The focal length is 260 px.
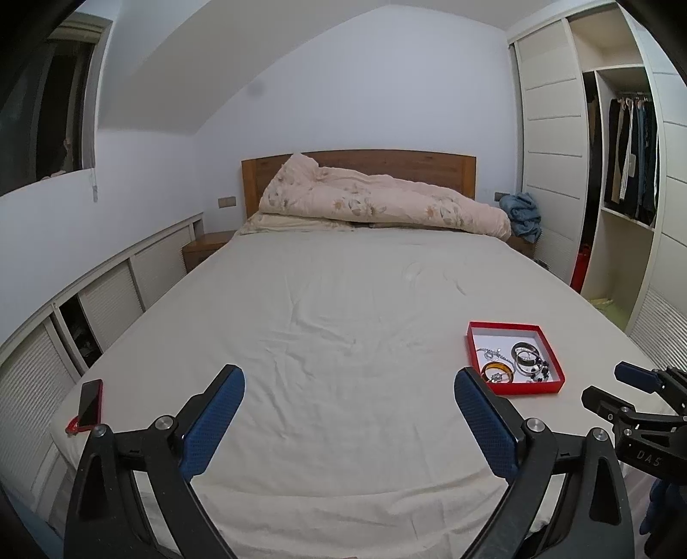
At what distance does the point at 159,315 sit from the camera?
0.720m

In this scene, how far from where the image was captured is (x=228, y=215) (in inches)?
79.15

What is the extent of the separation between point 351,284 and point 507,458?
0.830 metres

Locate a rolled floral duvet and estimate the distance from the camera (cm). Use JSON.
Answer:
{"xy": [378, 202], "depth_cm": 150.9}

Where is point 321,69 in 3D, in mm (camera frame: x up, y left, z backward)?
(1706, 211, -1466)

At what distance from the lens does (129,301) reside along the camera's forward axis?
119.0cm

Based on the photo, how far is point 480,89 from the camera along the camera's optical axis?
4.782ft

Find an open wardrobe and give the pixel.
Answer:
(627,172)

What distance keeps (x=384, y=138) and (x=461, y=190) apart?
722 millimetres

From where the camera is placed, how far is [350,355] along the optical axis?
0.566 metres

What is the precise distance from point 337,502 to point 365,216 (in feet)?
4.779

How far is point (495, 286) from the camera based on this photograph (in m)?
0.856

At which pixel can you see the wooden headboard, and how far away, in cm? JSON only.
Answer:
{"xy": [430, 161], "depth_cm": 175.0}

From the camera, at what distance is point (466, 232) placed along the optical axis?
4.902ft

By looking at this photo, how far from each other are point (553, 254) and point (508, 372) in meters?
1.595

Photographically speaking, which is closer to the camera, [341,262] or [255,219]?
[341,262]

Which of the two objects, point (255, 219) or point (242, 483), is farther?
point (255, 219)

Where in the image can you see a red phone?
(89, 403)

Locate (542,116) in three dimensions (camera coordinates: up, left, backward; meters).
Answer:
(1.347, -1.474, -1.253)

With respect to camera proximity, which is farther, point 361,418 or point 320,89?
point 320,89

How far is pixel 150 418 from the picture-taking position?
0.370 metres
